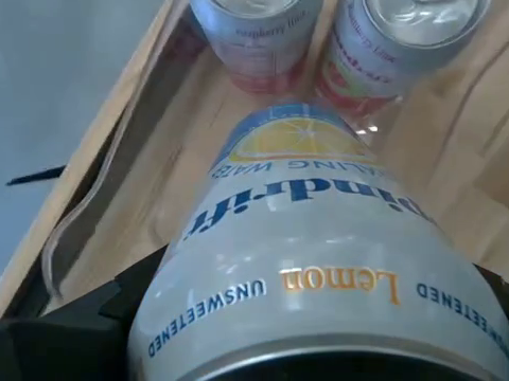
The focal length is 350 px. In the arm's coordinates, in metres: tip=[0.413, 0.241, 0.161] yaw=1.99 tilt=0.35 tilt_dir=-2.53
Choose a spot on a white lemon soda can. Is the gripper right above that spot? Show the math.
White lemon soda can: at (310, 286)
Spot straight below the gripper: (301, 253)
Offset right in the picture ≈ 0.000 m
Offset up in the picture ≈ 0.005 m, ignoring height (the point only appears below the landing spot because of the viewpoint)
Picture right, in the arm's axes = (cos(yaw), sin(yaw)) = (cos(1.99), sin(1.99)) = (-0.407, 0.913)
Picture up, in the arm's axes = (-sin(yaw), cos(yaw)) = (-0.913, -0.407)
Move = offset right * picture right + offset up * picture up = 0.000 * (-0.407, 0.913) + 0.005 * (-0.913, -0.407) = (-0.005, -0.002) m
Goal = tip + move = (0.413, 0.241) + (-0.005, -0.002) = (0.408, 0.239) m
Distance to move = sqrt((-0.005)^2 + (-0.002)^2) = 0.005 m
Lined up (within 0.02 m)? 0.005 < 0.02, so yes
